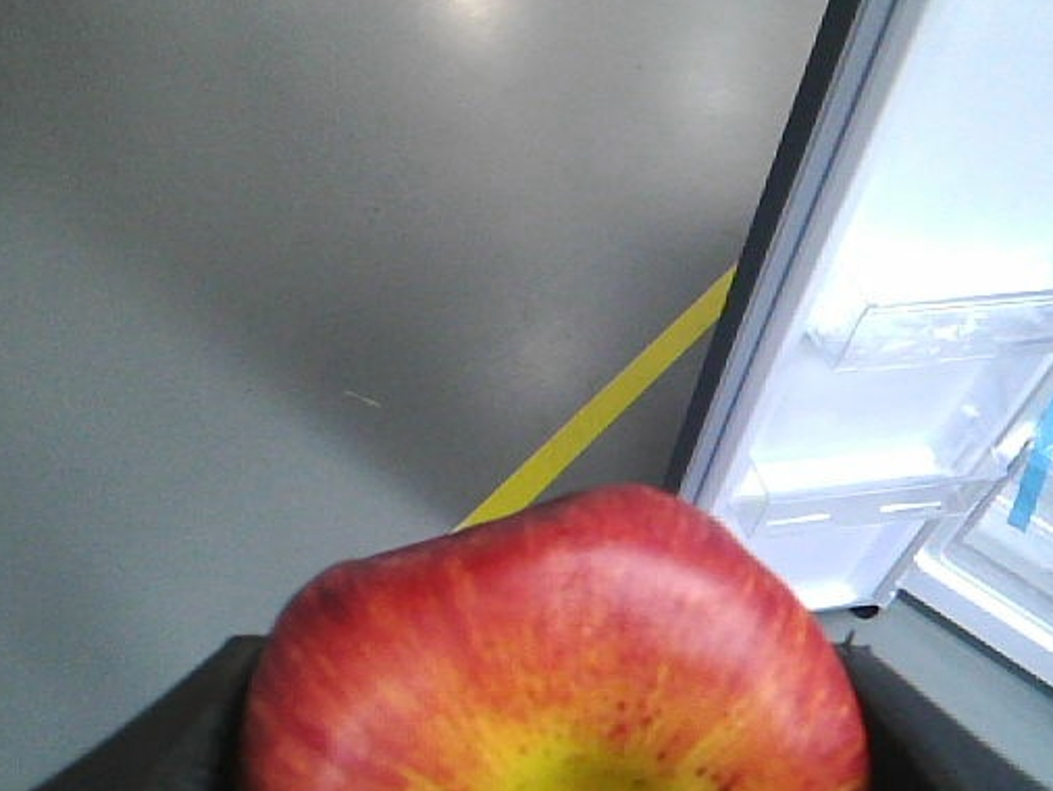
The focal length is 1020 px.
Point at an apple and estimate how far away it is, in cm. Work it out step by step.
Position in the image: (558, 700)
Opposite edges: (244, 737), (864, 737)
Apparent size = 864 - 244 = 620 px
True size ≈ 6.0 cm
Distance from the camera = focal length × true size / apparent size = 1020 × 6.0 / 620 = 9.9 cm
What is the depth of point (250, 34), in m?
2.273
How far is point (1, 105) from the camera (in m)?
2.039
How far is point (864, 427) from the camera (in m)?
1.081
